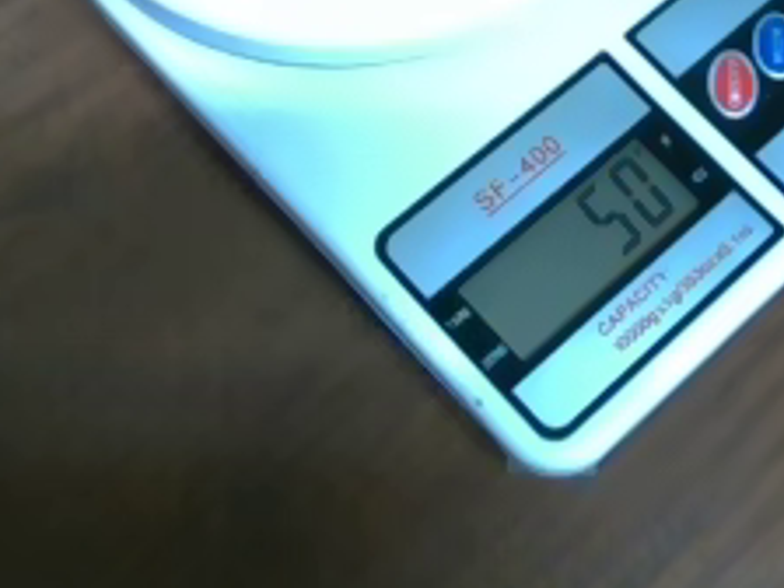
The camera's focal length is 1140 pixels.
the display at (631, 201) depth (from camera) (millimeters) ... 236
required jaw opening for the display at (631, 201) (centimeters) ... 1.9
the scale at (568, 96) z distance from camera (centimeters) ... 24.3
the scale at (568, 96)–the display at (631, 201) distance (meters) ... 0.027
